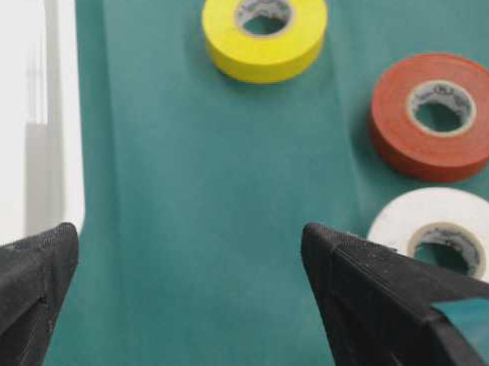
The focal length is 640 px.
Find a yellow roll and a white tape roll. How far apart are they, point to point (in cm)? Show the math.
Yellow roll: pixel (253, 58), depth ≈ 37.2 cm
White tape roll: pixel (448, 217), depth ≈ 31.8 cm
Gap across the image ≈ 13.0 cm
Depth gap = 37.2 - 31.8 = 5.4 cm
Straight-line distance = sqrt(gap across the image^2 + depth gap^2) = sqrt(13.0^2 + 5.4^2) = 14.1 cm
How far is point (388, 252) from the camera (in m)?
0.13
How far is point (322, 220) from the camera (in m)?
0.34
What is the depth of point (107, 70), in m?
0.40
